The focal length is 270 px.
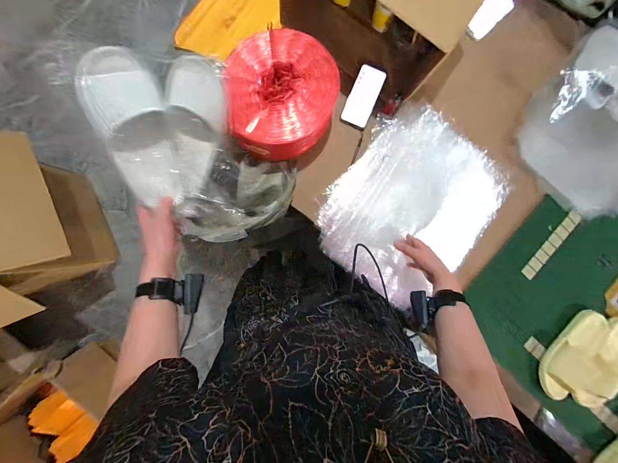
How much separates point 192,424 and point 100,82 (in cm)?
49.5

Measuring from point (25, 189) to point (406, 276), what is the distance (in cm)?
128.6

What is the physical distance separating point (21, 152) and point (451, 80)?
1.38 m

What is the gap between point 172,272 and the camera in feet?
1.53

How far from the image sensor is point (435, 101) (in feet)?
2.66

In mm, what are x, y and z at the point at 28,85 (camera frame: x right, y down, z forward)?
(-1452, -758, 1374)

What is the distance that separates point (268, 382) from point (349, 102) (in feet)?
2.42

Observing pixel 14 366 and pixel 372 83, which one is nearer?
pixel 372 83

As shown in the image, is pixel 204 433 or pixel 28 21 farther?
pixel 28 21

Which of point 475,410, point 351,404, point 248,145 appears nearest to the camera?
point 351,404

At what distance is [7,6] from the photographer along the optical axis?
1278 mm

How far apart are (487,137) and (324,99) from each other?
529 mm

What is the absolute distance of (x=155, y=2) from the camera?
1.50m

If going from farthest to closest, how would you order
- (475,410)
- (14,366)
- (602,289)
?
(14,366) > (602,289) > (475,410)

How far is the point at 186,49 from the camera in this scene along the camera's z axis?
74.9 cm

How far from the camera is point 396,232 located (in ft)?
2.38

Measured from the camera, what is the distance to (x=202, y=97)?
0.50 metres

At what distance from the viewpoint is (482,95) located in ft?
2.43

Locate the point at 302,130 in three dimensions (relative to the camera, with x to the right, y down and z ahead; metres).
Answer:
(-0.016, -0.256, 0.667)

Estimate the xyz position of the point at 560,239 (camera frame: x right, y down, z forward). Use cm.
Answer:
(77.2, 2.4, 81.3)

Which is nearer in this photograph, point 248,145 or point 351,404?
point 351,404

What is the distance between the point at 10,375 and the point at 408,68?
2023 mm

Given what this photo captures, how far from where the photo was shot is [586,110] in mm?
727
